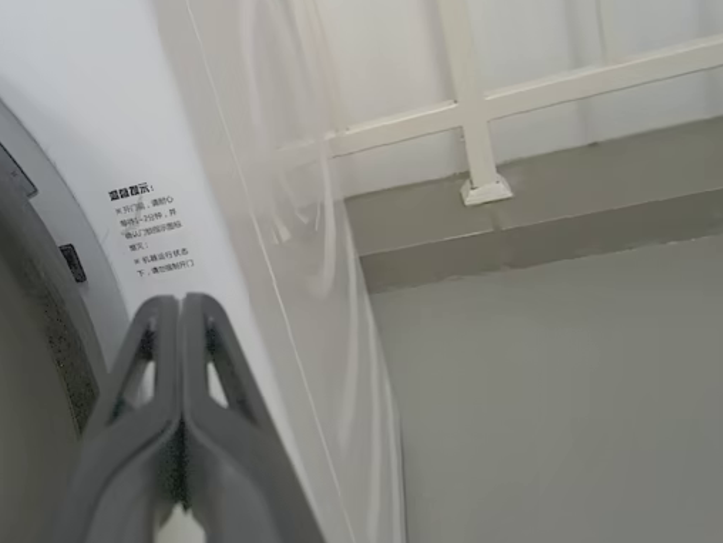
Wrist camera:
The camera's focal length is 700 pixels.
Which would the camera see as farther away: the spot at pixel (x=599, y=378) or the spot at pixel (x=433, y=73)?
(1) the spot at pixel (x=599, y=378)
(2) the spot at pixel (x=433, y=73)
=> 2
Which would the camera see as farther away: the spot at pixel (x=463, y=523) or the spot at pixel (x=599, y=19)?
(1) the spot at pixel (x=463, y=523)
(2) the spot at pixel (x=599, y=19)
=> 2
Which would the camera see as farther away: the spot at pixel (x=594, y=230) or the spot at pixel (x=218, y=111)?
(1) the spot at pixel (x=594, y=230)
(2) the spot at pixel (x=218, y=111)
=> 1
What depth would a depth sensor at the camera report for the spot at pixel (x=618, y=274)?
(1) 45.6 inches
(2) 86.1 inches
(3) 306.9 inches
(4) 162.5 inches
=> 1
